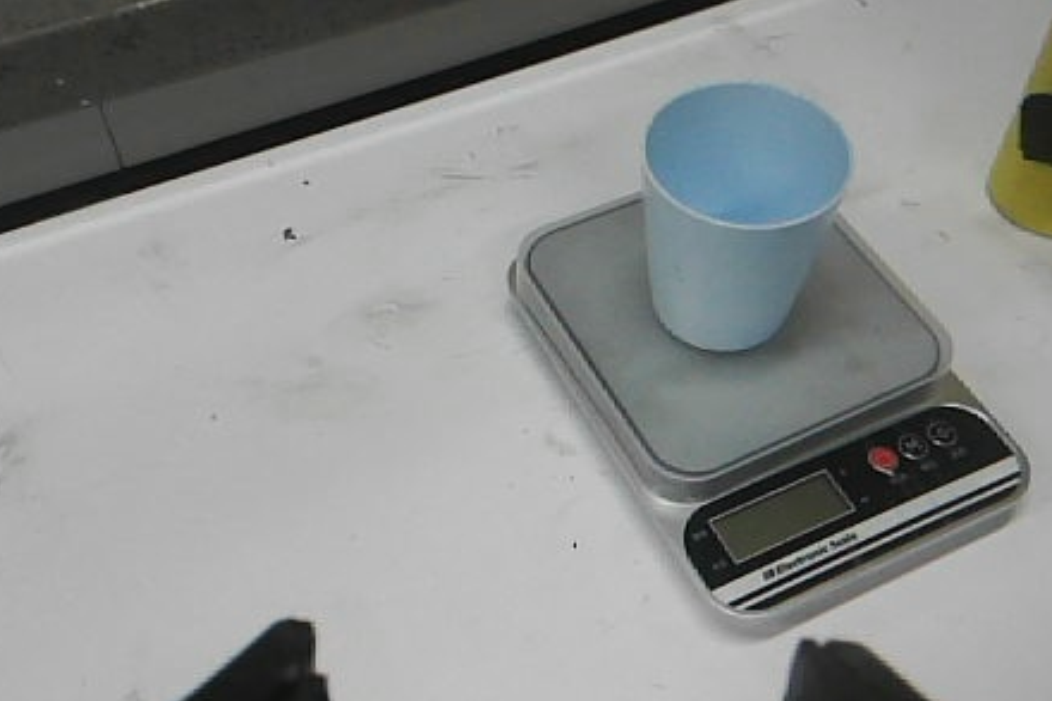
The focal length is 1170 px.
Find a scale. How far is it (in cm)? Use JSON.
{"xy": [806, 465], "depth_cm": 45.7}
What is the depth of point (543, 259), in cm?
49.7
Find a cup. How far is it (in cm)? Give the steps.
Location: (749, 161)
Edges: (747, 84), (747, 348)
Size in the image = 348 - 84 = 264 px
Physical size: about 9.8 cm
Distance = focal length * physical size / size in the image = 1170 * 9.8 / 264 = 43.4 cm
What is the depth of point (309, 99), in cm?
59.1
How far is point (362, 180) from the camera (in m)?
0.58
